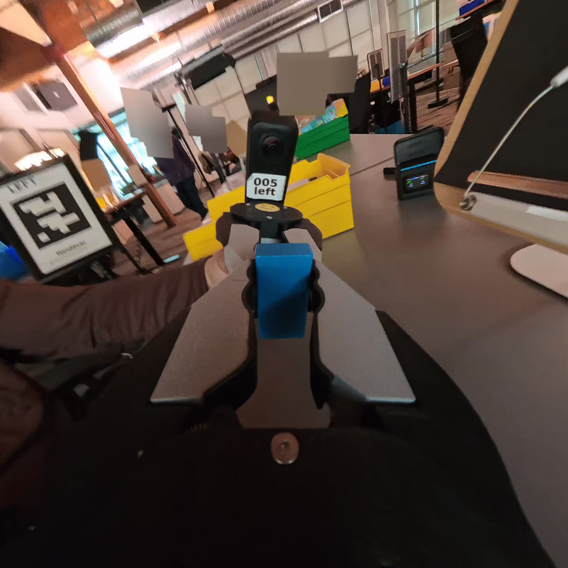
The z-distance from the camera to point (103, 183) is 211 centimeters.
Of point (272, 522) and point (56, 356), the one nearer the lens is point (272, 522).
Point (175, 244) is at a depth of 372 centimeters.
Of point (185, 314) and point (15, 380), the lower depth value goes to point (185, 314).
